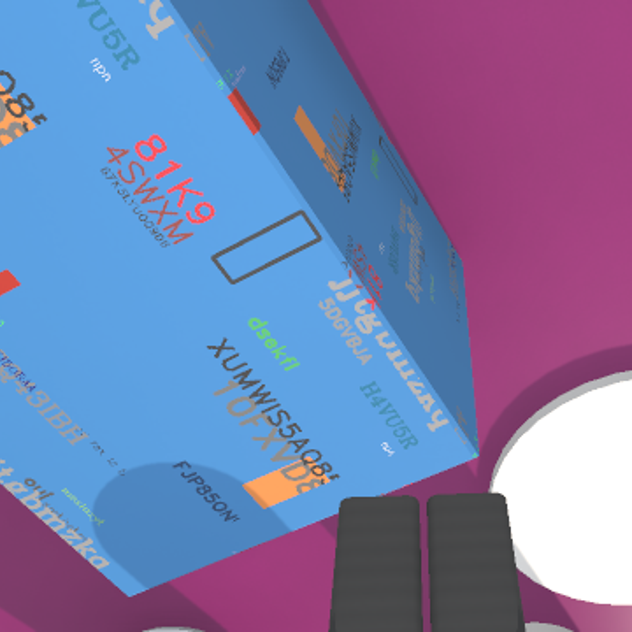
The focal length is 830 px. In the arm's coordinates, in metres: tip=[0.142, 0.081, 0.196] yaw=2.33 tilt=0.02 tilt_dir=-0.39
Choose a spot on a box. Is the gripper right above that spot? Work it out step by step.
Box: pixel (155, 269)
Where the gripper would land: (422, 173)
Error right in the picture ≈ -0.039 m
Error up in the picture ≈ 0.015 m (measured parallel to the ground, though from here the point appears below the landing spot)
Picture right, in the arm's axes = (cos(yaw), sin(yaw)) = (cos(2.33), sin(2.33)) = (-0.688, 0.725)
Picture up, in the arm's axes = (-sin(yaw), cos(yaw)) = (-0.725, -0.688)
Move = error right × picture right + error up × picture up = -0.039 × (-0.688, 0.725) + 0.015 × (-0.725, -0.688) = (0.016, -0.039) m
Target = tip + move = (0.142, 0.081) + (0.016, -0.039) = (0.158, 0.042) m
Distance to move = √(0.016² + (-0.039)²) = 0.042 m
Lined up (within 0.02 m)? 0.042 ≥ 0.02, so no
